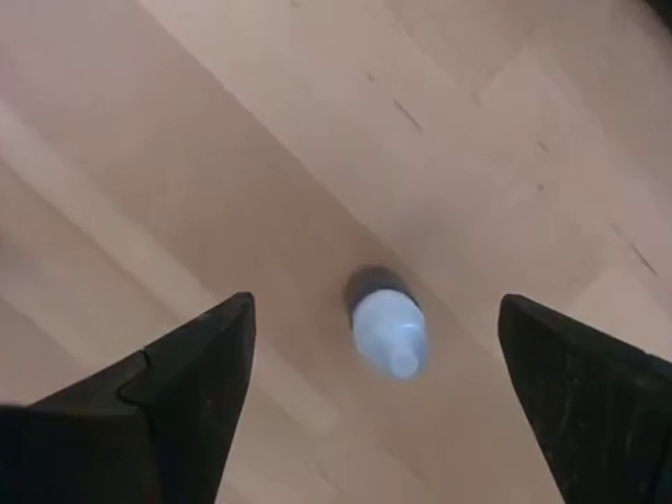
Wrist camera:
Please tell me the depth of pixel (289,111) as seen from the camera.
A. 26.9 cm
B. 12.7 cm
Answer:
B
Could you estimate how much farther pixel (434,55) is from the camera than pixel (605,424)?
A. 9.8 cm
B. 1.6 cm
C. 5.3 cm
D. 2.9 cm
Answer:
C
the depth at pixel (94,352)?
A. 13.7 cm
B. 8.8 cm
Answer:
A
